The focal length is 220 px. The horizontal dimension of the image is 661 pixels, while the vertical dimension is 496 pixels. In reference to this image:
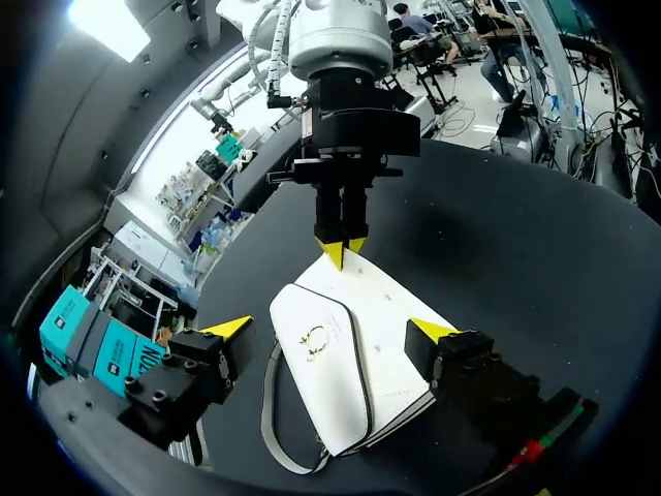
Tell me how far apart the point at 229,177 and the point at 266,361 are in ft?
15.03

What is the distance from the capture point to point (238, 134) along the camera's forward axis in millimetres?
3935

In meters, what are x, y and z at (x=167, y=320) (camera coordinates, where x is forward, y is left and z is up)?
(2.872, 2.823, -1.292)

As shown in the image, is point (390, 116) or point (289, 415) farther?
point (289, 415)

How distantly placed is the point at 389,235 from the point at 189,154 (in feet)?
16.64

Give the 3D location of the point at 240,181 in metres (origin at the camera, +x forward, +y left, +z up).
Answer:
(1.475, 0.666, 0.483)

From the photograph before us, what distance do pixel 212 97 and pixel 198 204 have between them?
3.88m

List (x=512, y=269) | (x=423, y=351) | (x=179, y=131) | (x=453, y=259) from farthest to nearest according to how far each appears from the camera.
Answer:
1. (x=179, y=131)
2. (x=453, y=259)
3. (x=512, y=269)
4. (x=423, y=351)

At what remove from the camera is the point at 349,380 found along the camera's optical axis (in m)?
0.17

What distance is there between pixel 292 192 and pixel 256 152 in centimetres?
153.7

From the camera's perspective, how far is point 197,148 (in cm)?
375.2

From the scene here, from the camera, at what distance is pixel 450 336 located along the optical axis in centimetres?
7.5

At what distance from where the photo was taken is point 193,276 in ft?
12.54

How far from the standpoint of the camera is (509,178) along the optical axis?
0.19 m

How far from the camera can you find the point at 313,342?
20.5cm

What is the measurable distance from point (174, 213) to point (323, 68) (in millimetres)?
5356

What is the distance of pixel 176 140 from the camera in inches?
135.16

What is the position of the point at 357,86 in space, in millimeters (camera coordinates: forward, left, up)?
(154, -24, 141)

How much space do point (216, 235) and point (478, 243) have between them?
4.00 metres

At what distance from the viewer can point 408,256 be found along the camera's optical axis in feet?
0.78

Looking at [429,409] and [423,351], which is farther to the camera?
[429,409]

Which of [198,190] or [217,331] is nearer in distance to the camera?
[217,331]

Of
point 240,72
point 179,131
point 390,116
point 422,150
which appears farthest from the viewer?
point 179,131
